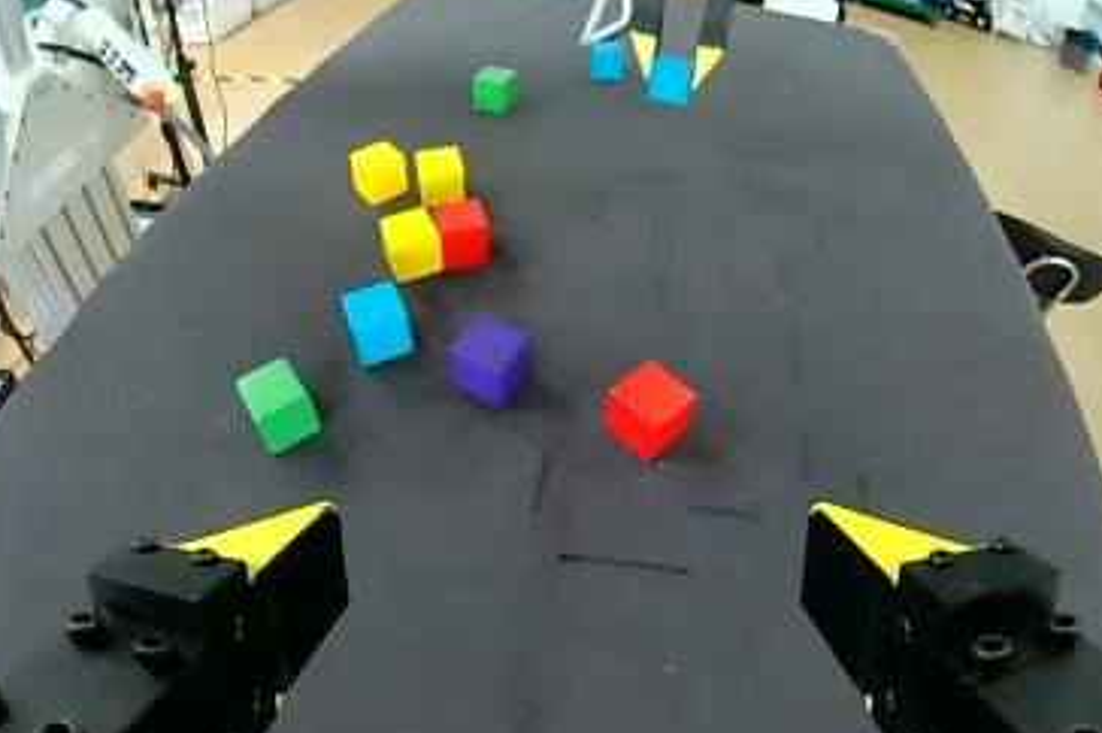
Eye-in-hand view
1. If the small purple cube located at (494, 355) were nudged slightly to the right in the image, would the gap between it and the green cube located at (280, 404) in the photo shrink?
No.
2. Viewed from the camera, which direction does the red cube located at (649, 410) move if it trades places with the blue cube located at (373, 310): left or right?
Left.
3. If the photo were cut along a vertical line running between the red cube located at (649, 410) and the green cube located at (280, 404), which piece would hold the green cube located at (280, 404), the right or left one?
Left.
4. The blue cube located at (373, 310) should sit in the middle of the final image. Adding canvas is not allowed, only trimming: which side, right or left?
Right.
